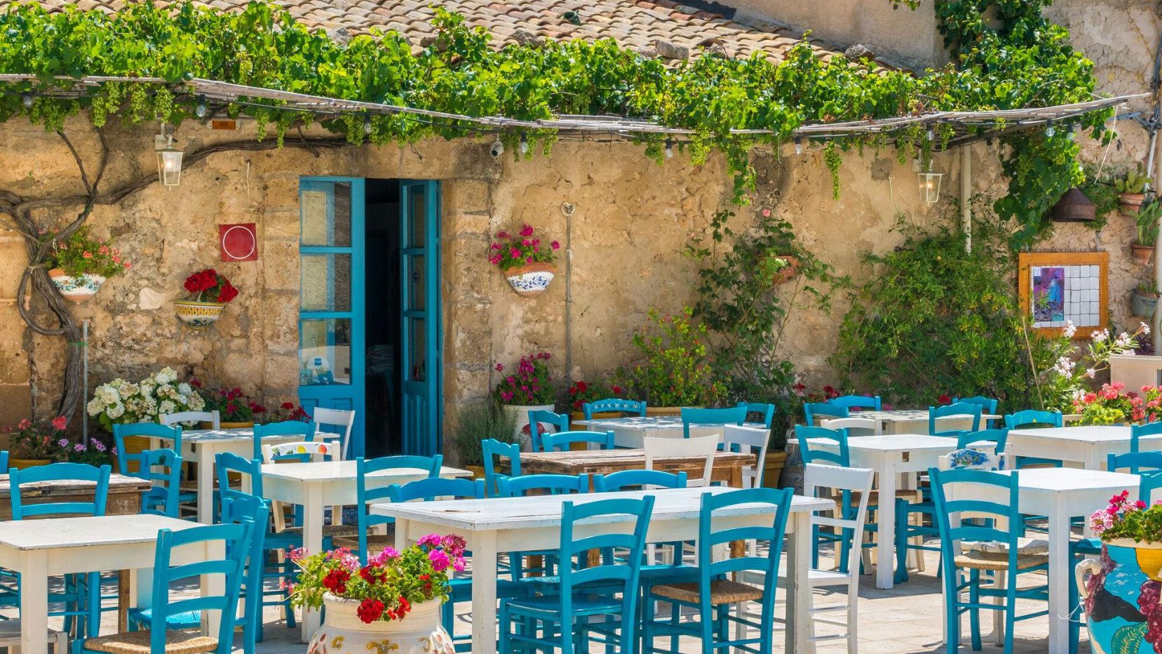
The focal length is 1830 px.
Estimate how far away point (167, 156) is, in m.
11.680
